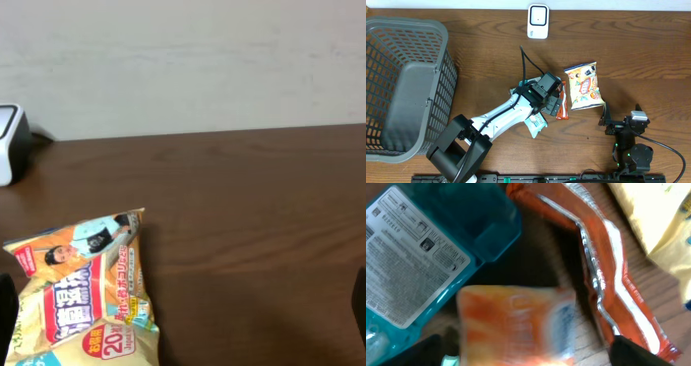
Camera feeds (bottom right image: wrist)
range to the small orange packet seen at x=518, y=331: 10.8 cm
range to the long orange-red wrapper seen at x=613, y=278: 11.7 cm
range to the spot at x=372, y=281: 9.9 cm
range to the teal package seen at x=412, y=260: 10.1 cm
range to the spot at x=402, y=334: 10.6 cm
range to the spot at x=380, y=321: 10.1 cm
